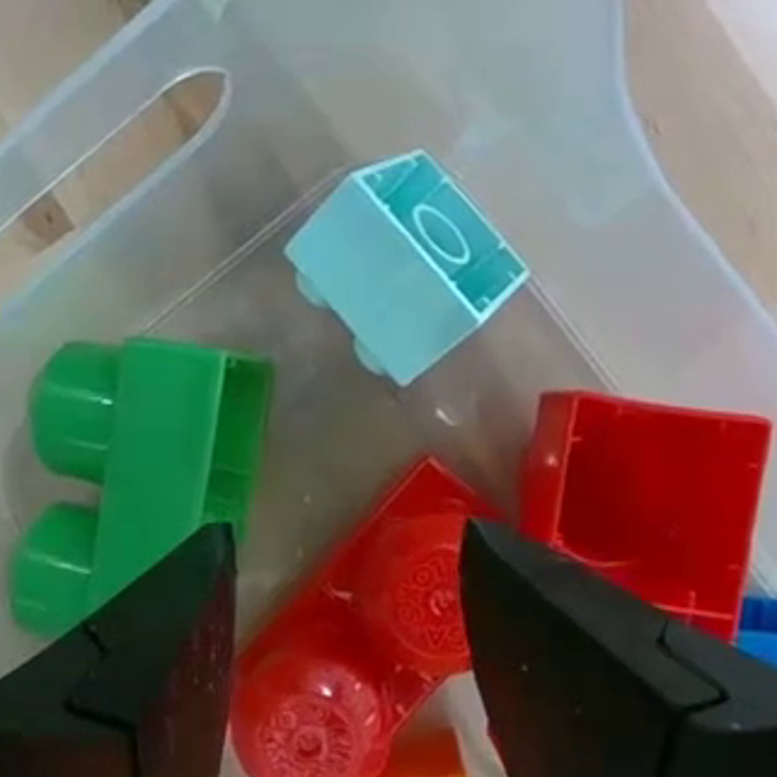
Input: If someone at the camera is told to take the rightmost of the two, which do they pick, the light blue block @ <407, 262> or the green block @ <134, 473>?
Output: the light blue block
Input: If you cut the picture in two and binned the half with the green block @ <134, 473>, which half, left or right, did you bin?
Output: left
